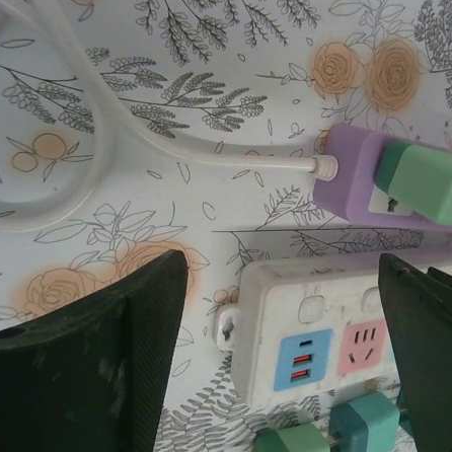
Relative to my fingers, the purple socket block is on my right.
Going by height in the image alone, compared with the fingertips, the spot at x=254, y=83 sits higher.
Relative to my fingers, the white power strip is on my right.
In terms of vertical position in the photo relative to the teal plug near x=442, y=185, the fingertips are further down.
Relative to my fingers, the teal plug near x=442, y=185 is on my right.
